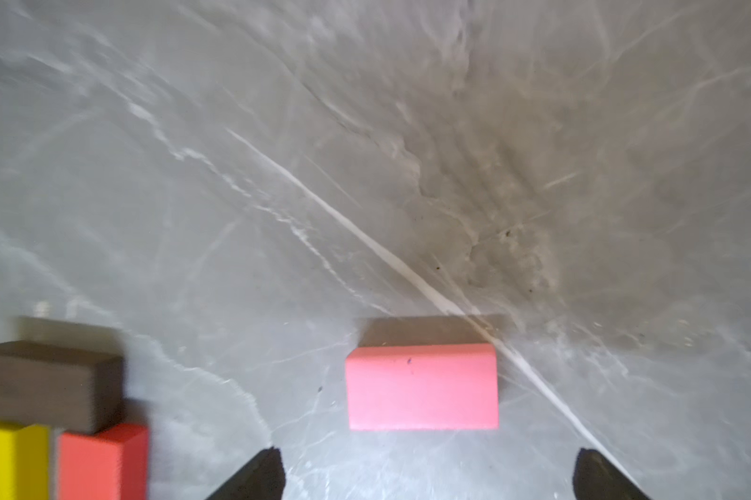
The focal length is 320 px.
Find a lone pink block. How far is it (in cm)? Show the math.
Location: (422, 388)
Edge pixels: (347, 390), (497, 386)
Size in pixels = sqrt((497 - 347)^2 + (390 - 386)^2) = 150 px
Actual size: about 5.9 cm
Distance from the camera = focal length * actual size / size in pixels = 320 * 5.9 / 150 = 12.6 cm
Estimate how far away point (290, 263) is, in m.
0.14
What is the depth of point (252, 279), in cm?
14.4
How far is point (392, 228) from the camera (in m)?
0.14
